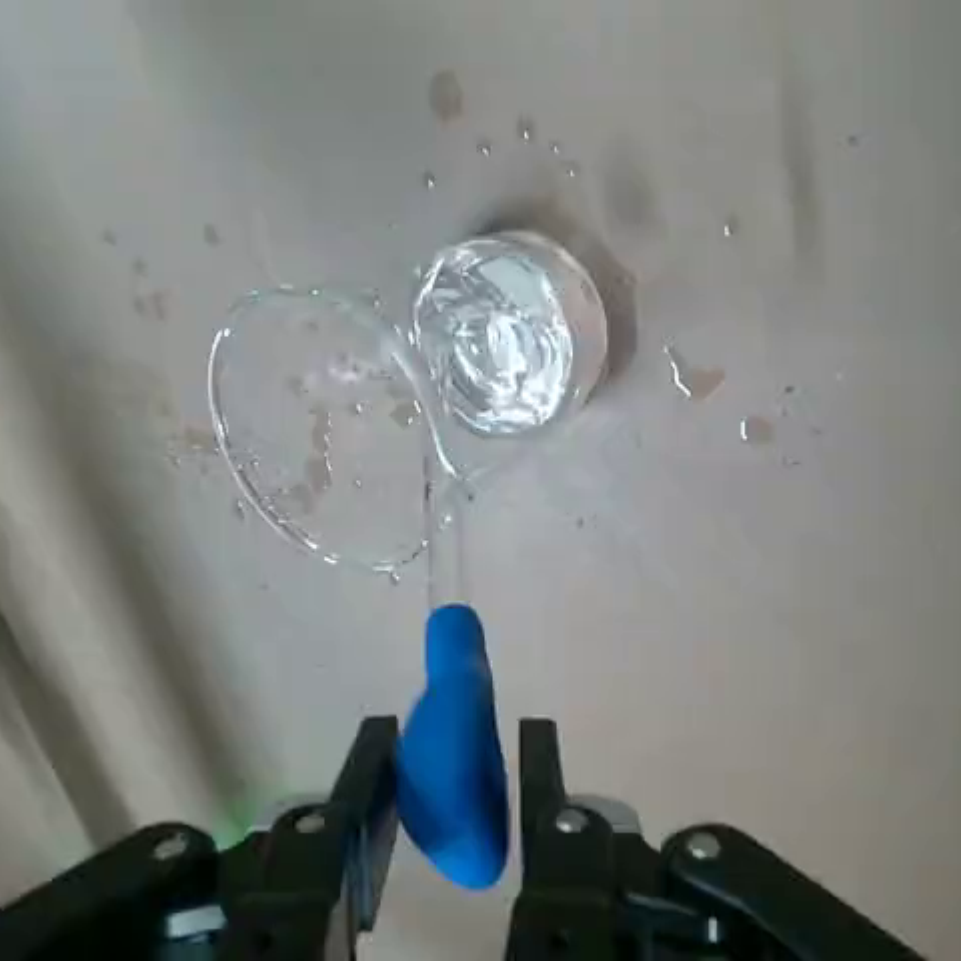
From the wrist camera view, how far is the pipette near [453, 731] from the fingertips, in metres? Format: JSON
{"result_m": 0.020}
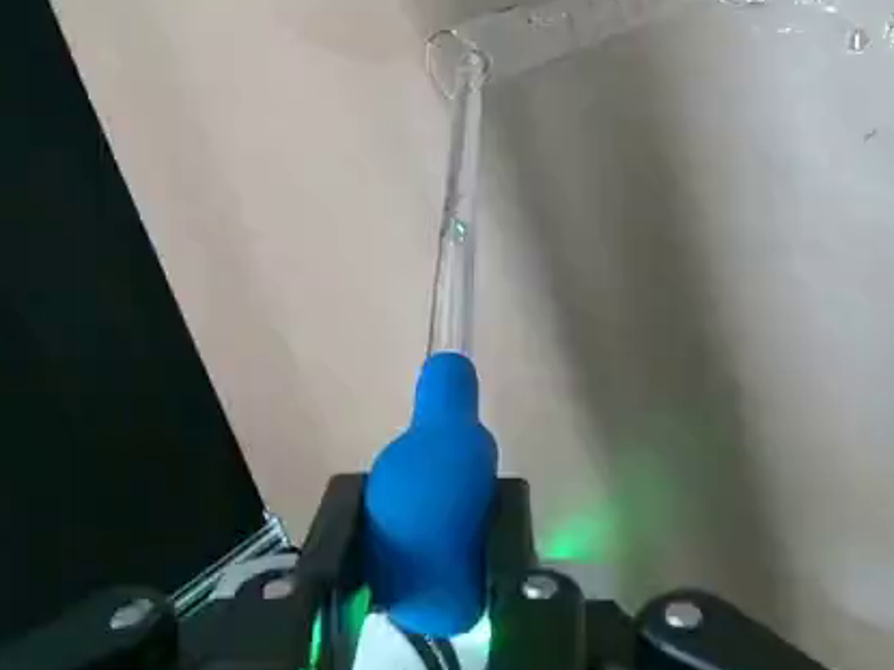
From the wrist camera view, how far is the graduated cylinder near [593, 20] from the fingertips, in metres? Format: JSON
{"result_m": 0.281}
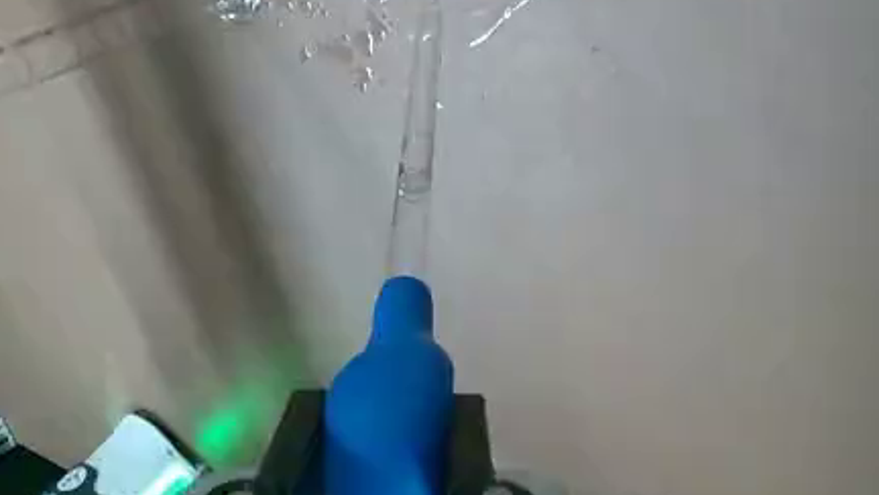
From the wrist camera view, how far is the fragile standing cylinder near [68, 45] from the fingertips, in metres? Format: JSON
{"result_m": 0.422}
